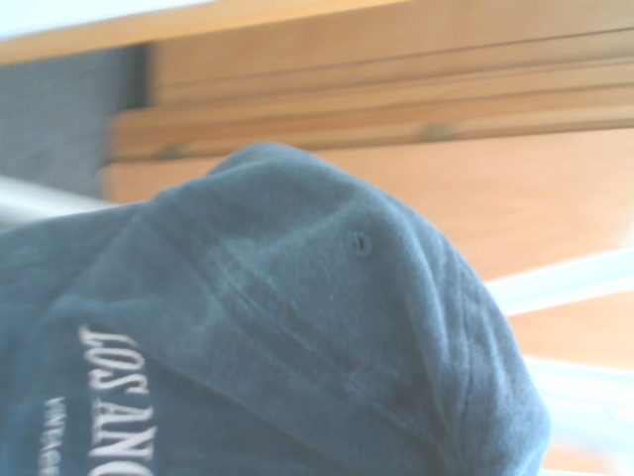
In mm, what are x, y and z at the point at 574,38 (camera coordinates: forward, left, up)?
(1362, -574, 436)

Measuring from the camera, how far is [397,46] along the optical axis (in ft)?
4.98

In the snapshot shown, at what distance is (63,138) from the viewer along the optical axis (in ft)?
5.38

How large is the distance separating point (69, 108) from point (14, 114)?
0.603 ft

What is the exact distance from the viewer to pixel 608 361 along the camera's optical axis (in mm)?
1322

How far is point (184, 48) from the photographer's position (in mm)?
1783

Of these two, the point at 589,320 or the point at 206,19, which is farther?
the point at 589,320

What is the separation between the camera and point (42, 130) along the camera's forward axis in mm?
1564

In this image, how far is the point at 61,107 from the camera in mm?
1609

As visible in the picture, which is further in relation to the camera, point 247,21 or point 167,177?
point 167,177

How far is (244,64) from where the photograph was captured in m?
1.70

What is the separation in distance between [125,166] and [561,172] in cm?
120.7

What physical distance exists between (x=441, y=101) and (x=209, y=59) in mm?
700

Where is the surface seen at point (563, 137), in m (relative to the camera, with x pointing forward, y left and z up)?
(1.342, -0.542, 0.211)

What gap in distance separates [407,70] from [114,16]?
92.6 cm

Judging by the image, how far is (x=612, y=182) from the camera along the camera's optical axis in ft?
4.33

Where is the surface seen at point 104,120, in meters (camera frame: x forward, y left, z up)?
(1.778, 0.628, 0.329)

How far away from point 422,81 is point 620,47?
1.431 feet

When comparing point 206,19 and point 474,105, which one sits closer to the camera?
point 206,19

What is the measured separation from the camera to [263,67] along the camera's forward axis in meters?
1.67

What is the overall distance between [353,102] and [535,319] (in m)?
0.69
